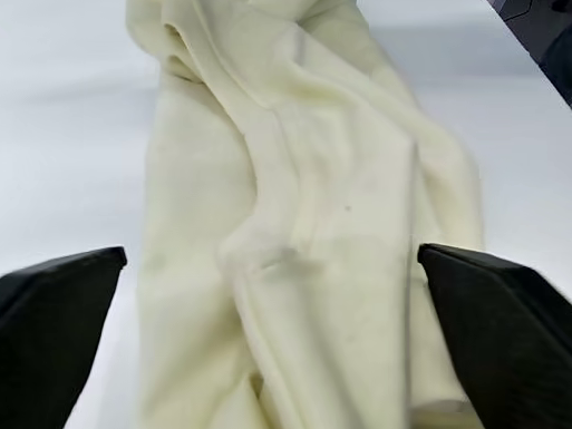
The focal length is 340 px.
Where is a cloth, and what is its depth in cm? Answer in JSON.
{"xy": [277, 317], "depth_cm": 8.2}
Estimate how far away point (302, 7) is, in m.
0.184
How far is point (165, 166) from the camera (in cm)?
13.2
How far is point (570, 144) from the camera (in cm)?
17.4
